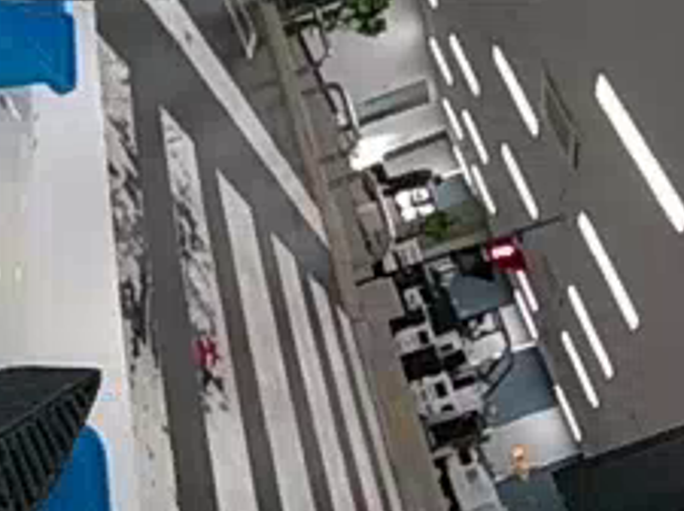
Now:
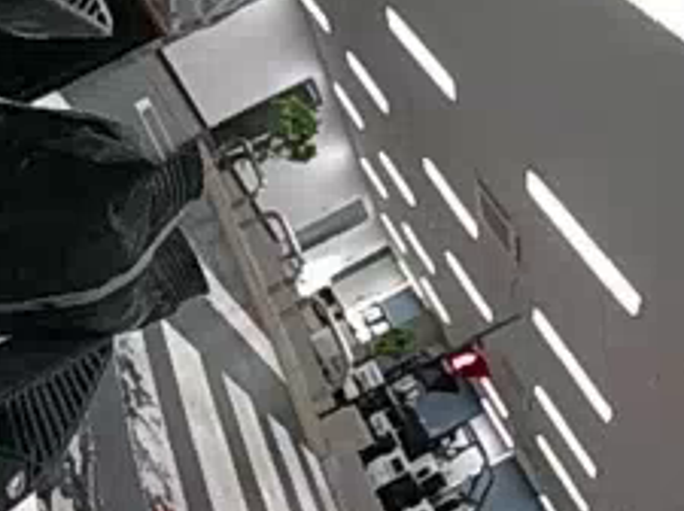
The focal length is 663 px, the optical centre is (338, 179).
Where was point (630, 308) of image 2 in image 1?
[677, 225]
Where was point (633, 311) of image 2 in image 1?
[680, 228]
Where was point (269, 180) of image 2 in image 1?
[335, 51]
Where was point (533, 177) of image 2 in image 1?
[604, 84]
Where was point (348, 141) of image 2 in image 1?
[419, 19]
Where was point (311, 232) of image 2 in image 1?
[370, 107]
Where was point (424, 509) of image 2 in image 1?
[442, 380]
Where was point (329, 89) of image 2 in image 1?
out of view
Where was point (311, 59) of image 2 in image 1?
out of view
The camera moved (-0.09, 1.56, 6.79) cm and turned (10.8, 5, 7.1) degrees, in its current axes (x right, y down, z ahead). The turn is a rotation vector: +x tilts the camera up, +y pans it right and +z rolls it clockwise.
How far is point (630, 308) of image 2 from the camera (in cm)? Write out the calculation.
Same point in image 1: (677, 225)
Lens distortion: small
With the camera's turn undone = (677, 225) rotated by (-10.8, -5, -7.1) degrees = (625, 310)
Disparity in x = 625 − 630 = -5 px, too small to triangulate
Depth by eye ≈ 456.5 cm
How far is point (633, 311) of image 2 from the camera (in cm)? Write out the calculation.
Same point in image 1: (680, 228)
Lens distortion: small
With the camera's turn undone = (680, 228) rotated by (-10.8, -5, -7.1) degrees = (628, 313)
Disparity in x = 628 − 633 = -5 px, too small to triangulate
Depth by eye ≈ 456.2 cm
